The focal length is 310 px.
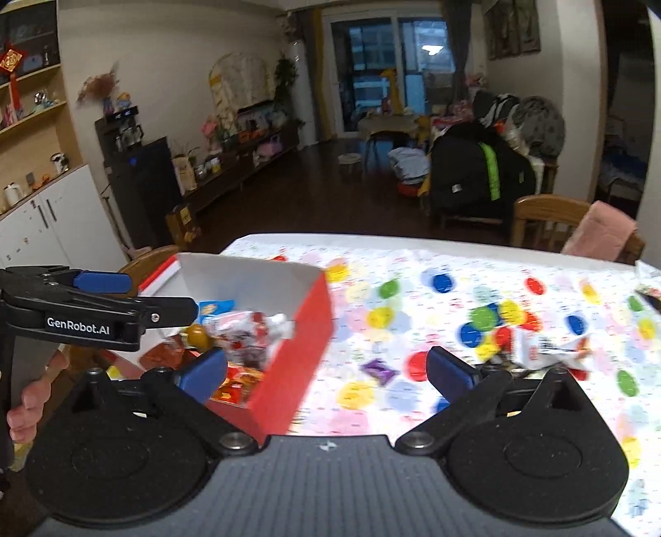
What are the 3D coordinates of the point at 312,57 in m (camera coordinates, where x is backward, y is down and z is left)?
(-3.855, -3.313, 0.220)

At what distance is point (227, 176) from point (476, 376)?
3.117 m

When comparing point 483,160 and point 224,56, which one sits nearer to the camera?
point 483,160

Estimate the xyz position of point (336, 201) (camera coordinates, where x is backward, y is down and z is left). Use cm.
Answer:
(-261.5, -64.0, -8.9)

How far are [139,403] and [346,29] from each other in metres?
5.201

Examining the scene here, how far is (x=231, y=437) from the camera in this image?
5.7 cm

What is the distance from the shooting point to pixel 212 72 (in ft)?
8.741

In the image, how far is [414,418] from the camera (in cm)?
31.5

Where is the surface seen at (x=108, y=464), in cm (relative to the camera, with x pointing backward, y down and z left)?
(-3.9, 3.5, 4.1)

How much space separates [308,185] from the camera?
9.932 ft

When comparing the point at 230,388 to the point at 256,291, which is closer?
the point at 230,388

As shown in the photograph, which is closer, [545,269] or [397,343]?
[397,343]

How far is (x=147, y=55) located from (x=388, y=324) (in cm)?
292.8

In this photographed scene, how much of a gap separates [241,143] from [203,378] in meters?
3.502

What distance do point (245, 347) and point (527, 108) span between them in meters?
2.165

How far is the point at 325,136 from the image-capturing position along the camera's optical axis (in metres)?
4.535

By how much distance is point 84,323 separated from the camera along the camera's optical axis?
11.3 cm

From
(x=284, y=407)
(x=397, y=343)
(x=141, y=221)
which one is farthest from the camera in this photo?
(x=141, y=221)

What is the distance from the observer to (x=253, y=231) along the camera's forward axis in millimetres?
2361

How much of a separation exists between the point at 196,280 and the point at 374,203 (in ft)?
7.057

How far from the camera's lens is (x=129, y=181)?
1819 mm

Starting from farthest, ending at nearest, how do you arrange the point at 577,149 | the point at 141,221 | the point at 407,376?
the point at 141,221 > the point at 577,149 > the point at 407,376

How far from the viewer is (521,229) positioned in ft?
2.449
